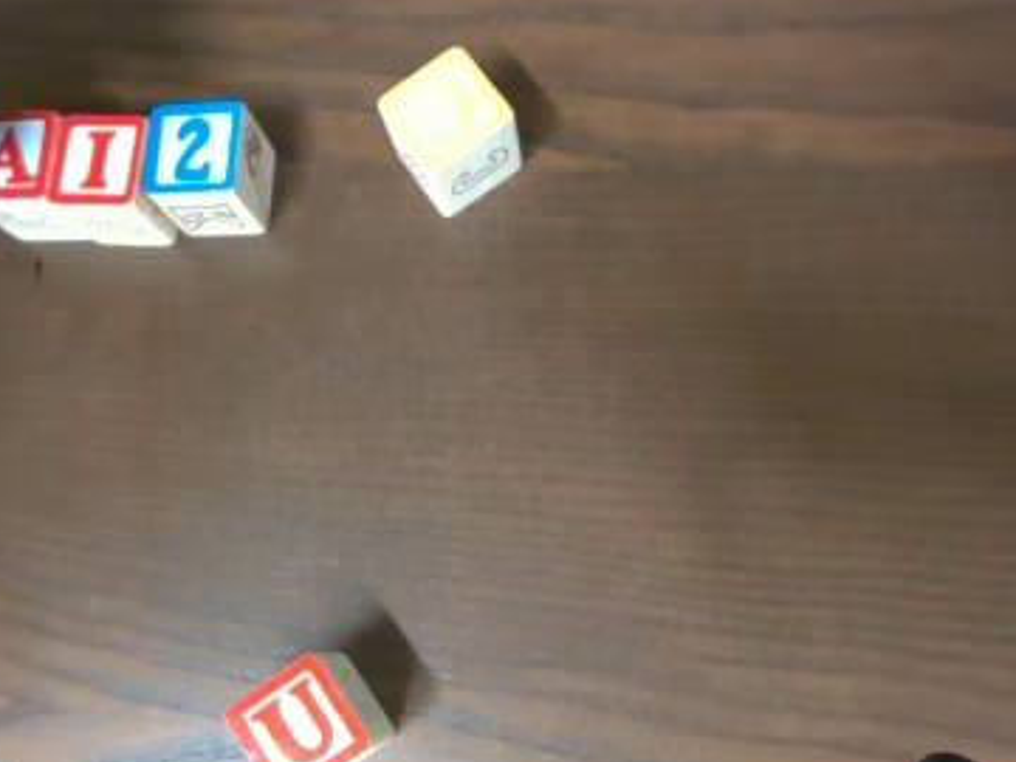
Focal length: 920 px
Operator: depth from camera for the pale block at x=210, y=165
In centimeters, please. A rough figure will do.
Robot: 27
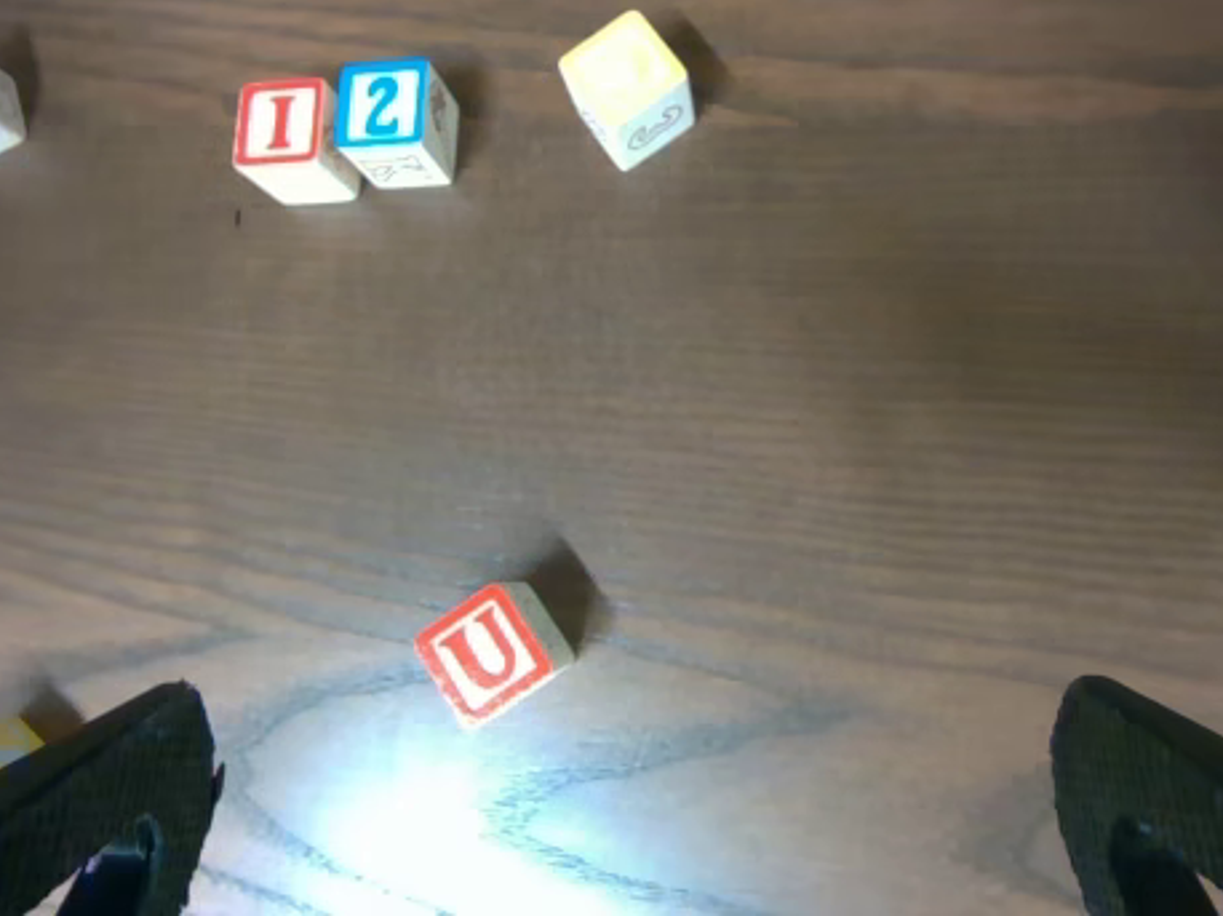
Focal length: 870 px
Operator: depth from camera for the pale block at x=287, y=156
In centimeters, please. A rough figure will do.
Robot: 27
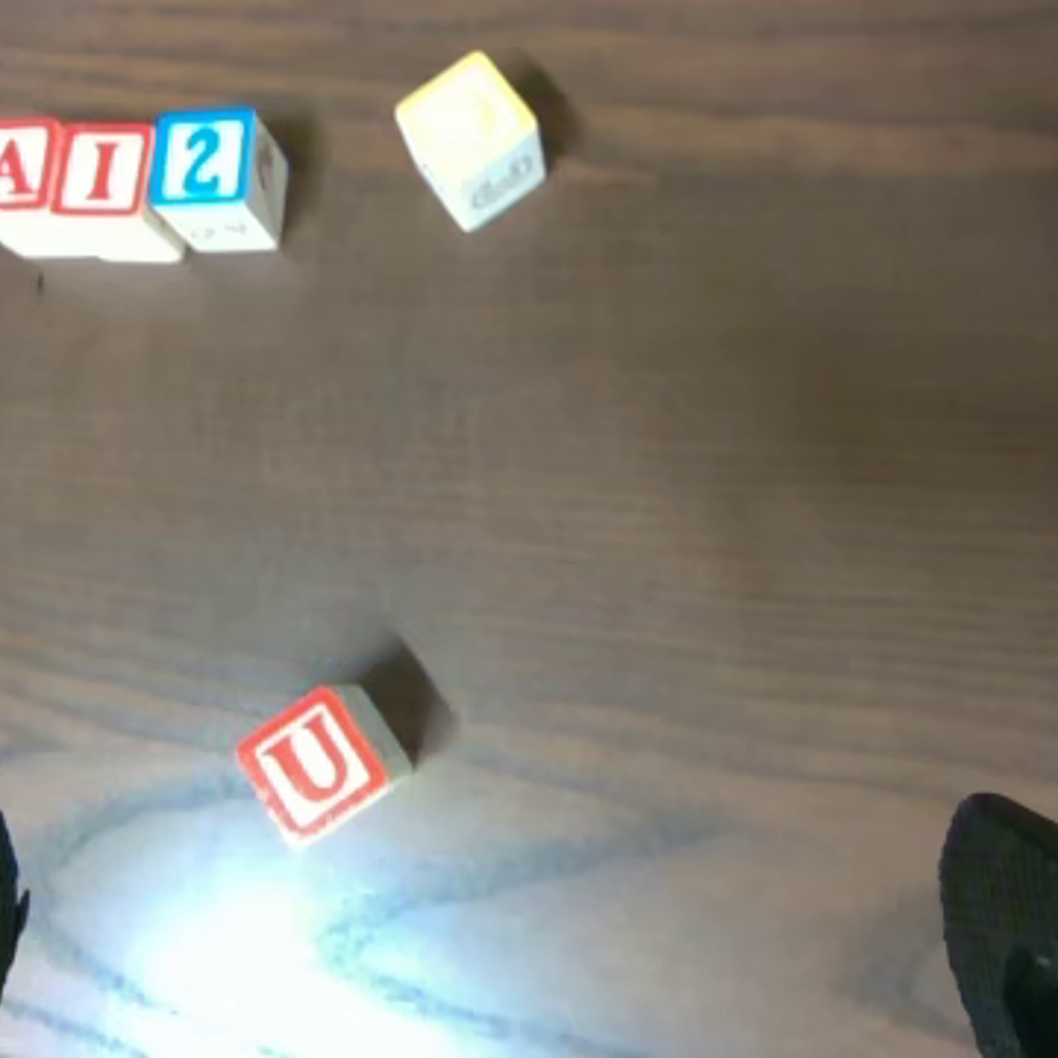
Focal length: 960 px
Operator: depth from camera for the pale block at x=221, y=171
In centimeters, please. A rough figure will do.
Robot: 27
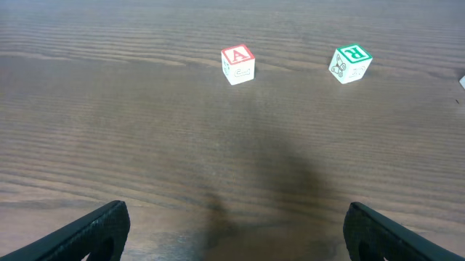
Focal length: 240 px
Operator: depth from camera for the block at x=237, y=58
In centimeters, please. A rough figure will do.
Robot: 26
